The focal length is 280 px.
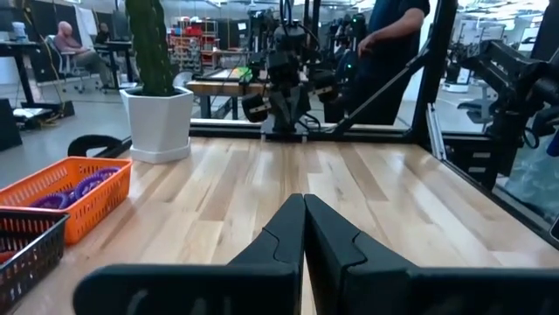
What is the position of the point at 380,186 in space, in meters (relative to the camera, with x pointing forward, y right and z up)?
(0.495, 0.173, -0.046)

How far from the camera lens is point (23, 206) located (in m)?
0.373

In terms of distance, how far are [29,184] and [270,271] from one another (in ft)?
1.620

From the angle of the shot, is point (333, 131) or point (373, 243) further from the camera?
point (333, 131)

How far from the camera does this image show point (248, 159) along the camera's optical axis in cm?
59.6

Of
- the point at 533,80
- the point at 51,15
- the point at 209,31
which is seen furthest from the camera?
the point at 51,15

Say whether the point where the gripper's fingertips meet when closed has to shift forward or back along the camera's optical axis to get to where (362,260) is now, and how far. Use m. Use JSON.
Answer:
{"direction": "back", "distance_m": 0.049}

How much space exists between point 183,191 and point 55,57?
164.13 inches

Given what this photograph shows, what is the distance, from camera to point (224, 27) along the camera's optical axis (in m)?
2.706

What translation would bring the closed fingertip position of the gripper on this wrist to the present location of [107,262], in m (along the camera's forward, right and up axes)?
(0.196, -0.200, -0.093)

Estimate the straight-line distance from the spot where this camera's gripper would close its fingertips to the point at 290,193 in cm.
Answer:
35.6

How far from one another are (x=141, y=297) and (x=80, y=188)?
0.453 metres

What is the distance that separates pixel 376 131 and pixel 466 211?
385 mm

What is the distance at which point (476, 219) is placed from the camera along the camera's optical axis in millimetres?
407

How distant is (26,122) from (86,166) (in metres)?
3.642

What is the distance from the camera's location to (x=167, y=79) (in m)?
0.584

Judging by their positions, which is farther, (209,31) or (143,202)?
(209,31)

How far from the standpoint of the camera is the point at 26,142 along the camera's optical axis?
274.1 centimetres

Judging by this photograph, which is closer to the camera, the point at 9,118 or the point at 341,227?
the point at 341,227

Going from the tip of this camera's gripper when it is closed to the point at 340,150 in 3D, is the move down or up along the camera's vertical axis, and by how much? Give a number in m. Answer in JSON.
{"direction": "up", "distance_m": 0.043}

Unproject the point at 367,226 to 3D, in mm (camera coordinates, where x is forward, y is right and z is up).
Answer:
(385, 117, -90)

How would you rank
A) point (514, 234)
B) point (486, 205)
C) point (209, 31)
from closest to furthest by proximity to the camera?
point (514, 234) → point (486, 205) → point (209, 31)

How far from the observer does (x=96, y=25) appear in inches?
139.77

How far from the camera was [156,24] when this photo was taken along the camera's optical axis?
54.2 centimetres

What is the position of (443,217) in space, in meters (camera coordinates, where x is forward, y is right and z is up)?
(0.410, 0.236, -0.083)

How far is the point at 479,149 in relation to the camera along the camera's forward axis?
75.4cm

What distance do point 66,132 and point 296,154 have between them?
3377mm
